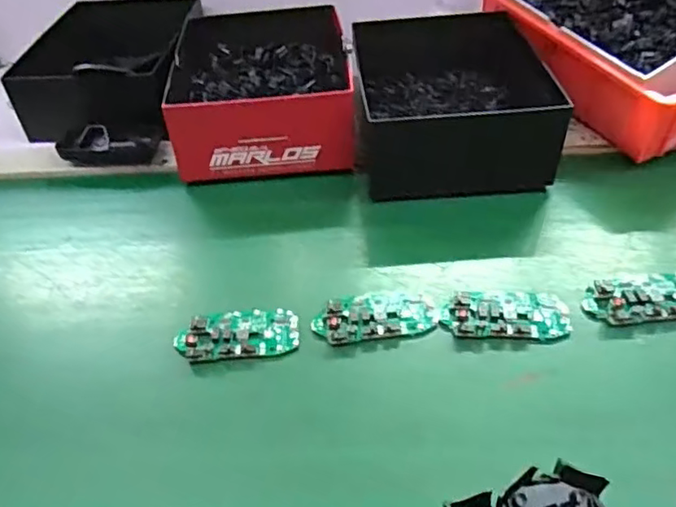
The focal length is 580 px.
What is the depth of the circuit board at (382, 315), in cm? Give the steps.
Endpoints: (310, 325), (438, 310)
Actual span ≈ 10.5 cm
Span in the image = √((438 − 310)² + (325 − 310)²) = 129 px
Distance = focal length × actual span ÷ span in the image = 580 × 10.5 ÷ 129 = 47.2 cm
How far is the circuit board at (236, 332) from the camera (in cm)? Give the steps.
Endpoints: (173, 340), (299, 330)
Actual span ≈ 10.3 cm
Span in the image = √((299 − 173)² + (340 − 330)²) = 126 px
Distance = focal length × actual span ÷ span in the image = 580 × 10.3 ÷ 126 = 47.4 cm
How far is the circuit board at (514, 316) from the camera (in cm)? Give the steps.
Endpoints: (440, 312), (570, 319)
Actual span ≈ 10.4 cm
Span in the image = √((570 − 440)² + (319 − 312)²) = 130 px
Distance = focal length × actual span ÷ span in the image = 580 × 10.4 ÷ 130 = 46.4 cm
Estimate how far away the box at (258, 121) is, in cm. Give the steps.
Endpoints: (164, 94), (354, 94)
Actual span ≈ 21.9 cm
Span in the image = 354 − 164 = 190 px
Distance = focal length × actual span ÷ span in the image = 580 × 21.9 ÷ 190 = 66.9 cm
